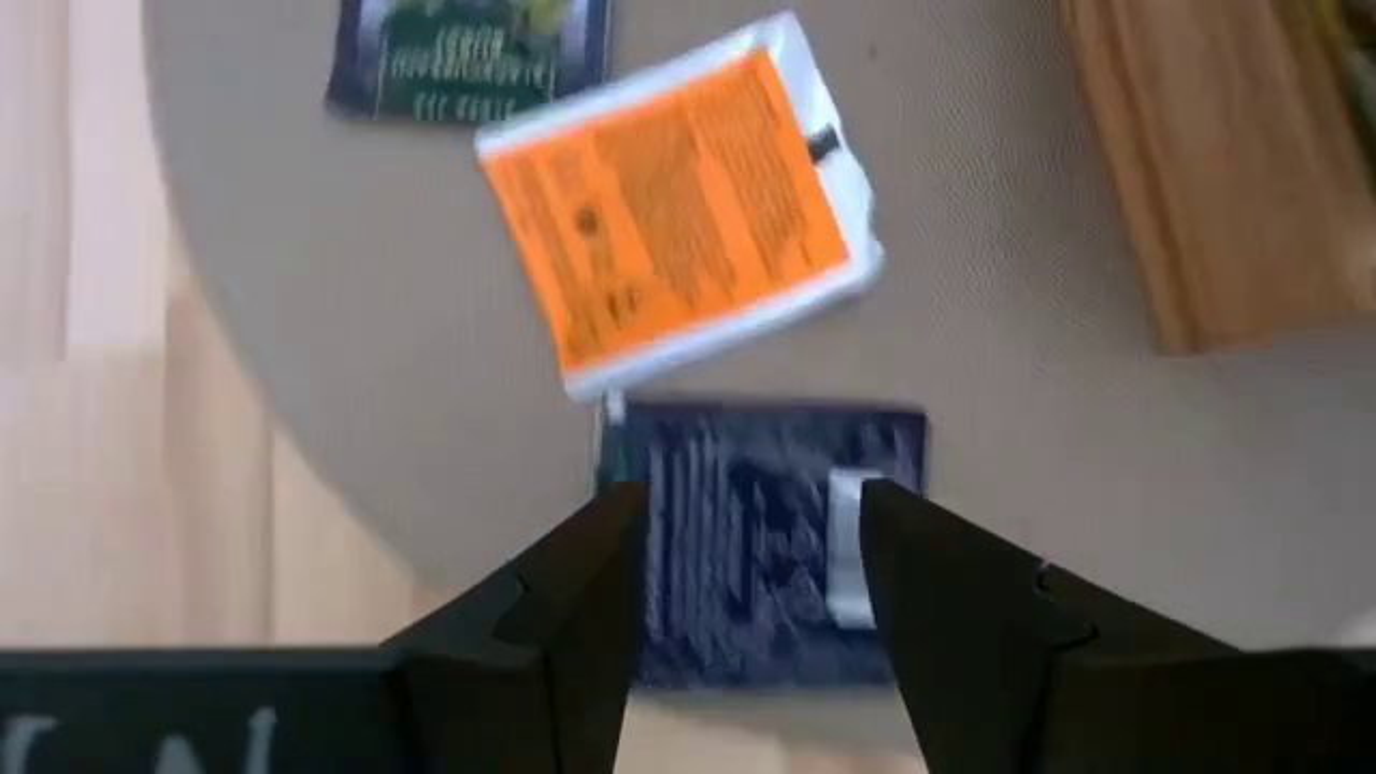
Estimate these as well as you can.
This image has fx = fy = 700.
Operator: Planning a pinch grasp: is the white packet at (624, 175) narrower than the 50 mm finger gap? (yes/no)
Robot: No.
